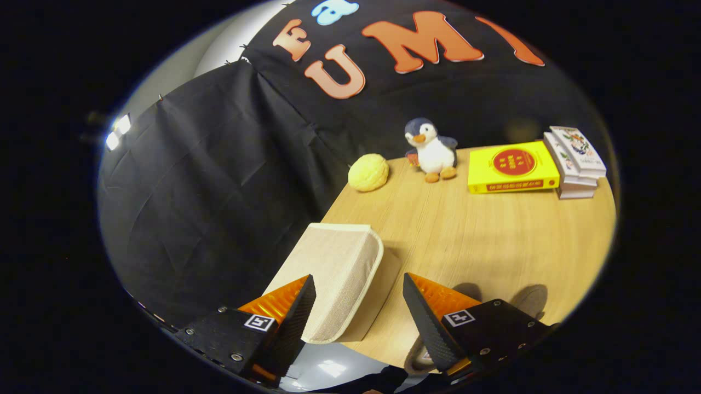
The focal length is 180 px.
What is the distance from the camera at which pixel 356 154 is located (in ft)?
3.594

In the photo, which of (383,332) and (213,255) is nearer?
(383,332)

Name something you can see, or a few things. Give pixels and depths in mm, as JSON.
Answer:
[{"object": "table", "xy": [492, 241], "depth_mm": 307}, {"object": "beige storage box", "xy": [334, 273], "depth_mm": 273}]

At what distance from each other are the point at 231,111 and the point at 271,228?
2.756 ft

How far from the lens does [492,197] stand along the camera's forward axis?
0.377 meters

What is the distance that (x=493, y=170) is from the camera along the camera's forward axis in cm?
37.8

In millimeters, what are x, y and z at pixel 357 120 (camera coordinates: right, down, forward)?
(6, -500, 841)

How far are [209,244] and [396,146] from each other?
110.7 centimetres

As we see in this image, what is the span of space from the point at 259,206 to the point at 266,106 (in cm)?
70.8

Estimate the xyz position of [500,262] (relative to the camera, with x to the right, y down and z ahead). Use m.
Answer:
(0.299, 0.137, 0.262)

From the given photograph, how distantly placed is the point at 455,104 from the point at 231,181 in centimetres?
108.5

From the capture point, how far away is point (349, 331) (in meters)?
0.260

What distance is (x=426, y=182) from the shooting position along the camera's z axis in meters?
0.570

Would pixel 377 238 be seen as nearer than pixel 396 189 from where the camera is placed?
Yes

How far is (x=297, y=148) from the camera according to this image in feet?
3.342

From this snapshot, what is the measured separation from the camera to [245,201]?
82.2 centimetres

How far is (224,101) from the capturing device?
657 millimetres

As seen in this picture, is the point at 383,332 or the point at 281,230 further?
the point at 281,230
